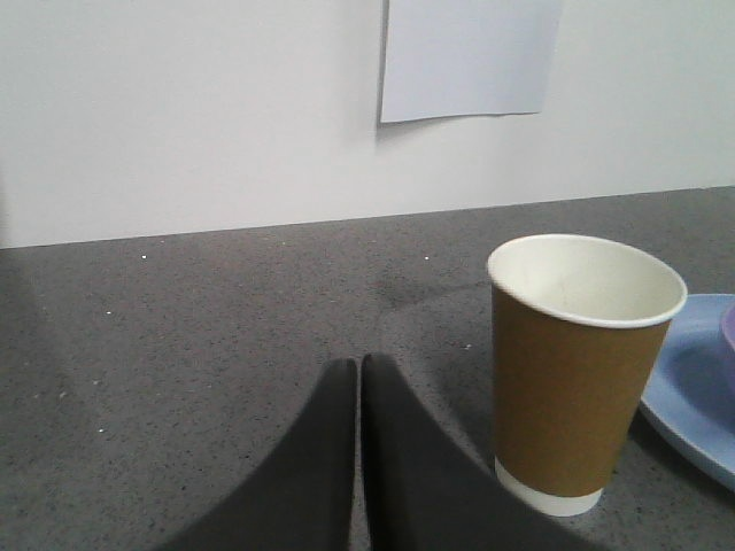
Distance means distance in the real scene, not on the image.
The segment joining the point at (415,457) and the point at (244,115) has a length of 56 centimetres.
In terms of distance to the camera, between the point at (415,457) and the point at (117,258) the larger belongs to the point at (117,258).
The picture puts the point at (481,56) at a depth of 61 centimetres.
The range offset of the point at (244,115) beyond the point at (579,488) is 31 centimetres.
Measured from the camera, the point at (451,114) is 63 centimetres away.
